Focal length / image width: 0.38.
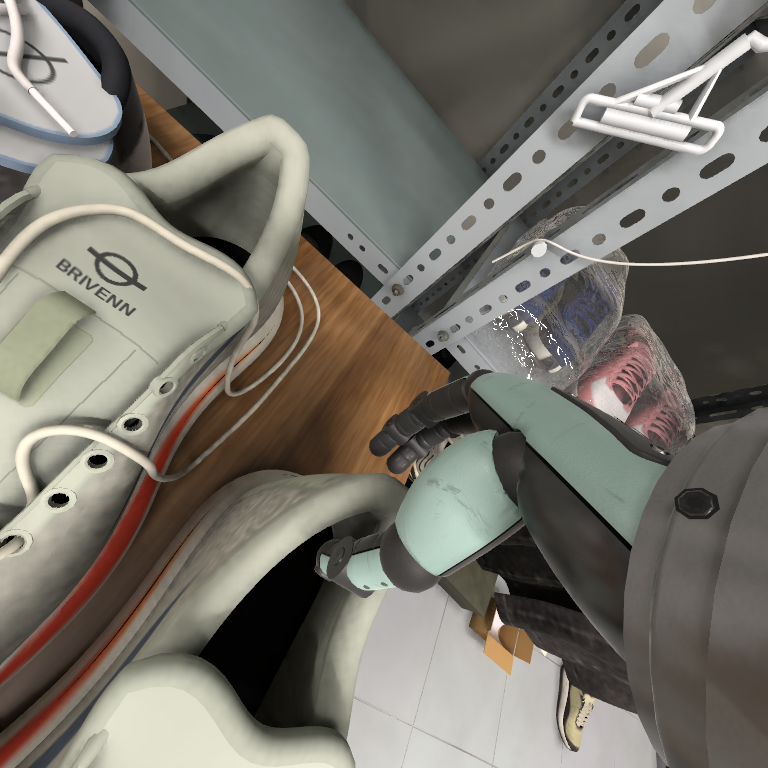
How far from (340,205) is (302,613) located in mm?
382

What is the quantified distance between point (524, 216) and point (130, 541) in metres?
0.749

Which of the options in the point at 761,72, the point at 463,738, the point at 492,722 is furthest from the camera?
the point at 492,722

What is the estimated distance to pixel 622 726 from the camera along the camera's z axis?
153.8 cm

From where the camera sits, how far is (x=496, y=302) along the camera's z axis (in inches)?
14.16

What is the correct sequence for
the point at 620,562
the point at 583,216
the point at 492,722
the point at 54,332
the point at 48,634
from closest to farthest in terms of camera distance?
the point at 620,562 → the point at 54,332 → the point at 48,634 → the point at 583,216 → the point at 492,722

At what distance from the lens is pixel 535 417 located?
0.246 feet

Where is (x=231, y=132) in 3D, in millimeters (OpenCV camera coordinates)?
(-70, -115, 145)

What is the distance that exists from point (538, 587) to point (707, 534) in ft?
2.574

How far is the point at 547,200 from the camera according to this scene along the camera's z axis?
2.099 feet

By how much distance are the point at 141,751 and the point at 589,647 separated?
0.695 m

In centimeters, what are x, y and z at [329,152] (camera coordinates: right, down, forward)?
(-6.6, -27.9, 38.0)

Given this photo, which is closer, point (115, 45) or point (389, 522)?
point (389, 522)

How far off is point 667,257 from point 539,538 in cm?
82.3

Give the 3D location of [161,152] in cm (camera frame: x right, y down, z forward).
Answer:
(-17.9, -18.6, 25.4)

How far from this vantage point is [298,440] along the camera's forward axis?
0.797 feet

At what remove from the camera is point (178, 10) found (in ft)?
1.054

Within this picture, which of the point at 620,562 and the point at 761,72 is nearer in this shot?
the point at 620,562

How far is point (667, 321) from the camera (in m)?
0.708

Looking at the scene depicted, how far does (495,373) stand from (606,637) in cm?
7.3

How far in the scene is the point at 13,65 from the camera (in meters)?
0.126

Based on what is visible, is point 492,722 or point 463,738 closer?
point 463,738

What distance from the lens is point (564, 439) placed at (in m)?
0.065
